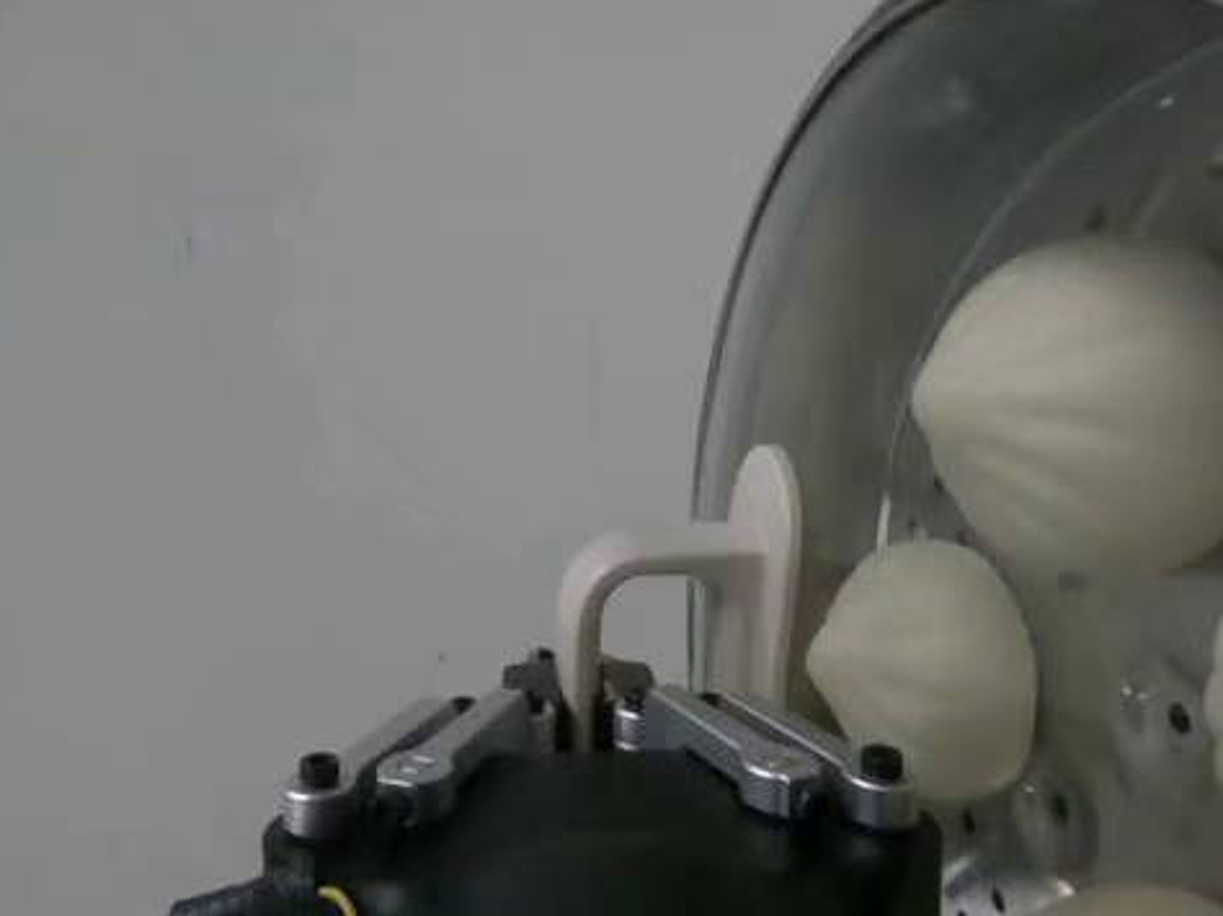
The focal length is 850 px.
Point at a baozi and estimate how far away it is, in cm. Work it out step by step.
Location: (1097, 380)
Endpoints: (1095, 238), (1095, 574)
Span in pixels = 574 - 238 = 336 px
Physical span ≈ 7.1 cm
Depth = focal length * physical span / span in pixels = 850 * 7.1 / 336 = 18.0 cm
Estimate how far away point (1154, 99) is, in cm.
18.6
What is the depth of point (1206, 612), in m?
0.183
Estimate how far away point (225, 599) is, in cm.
47.4
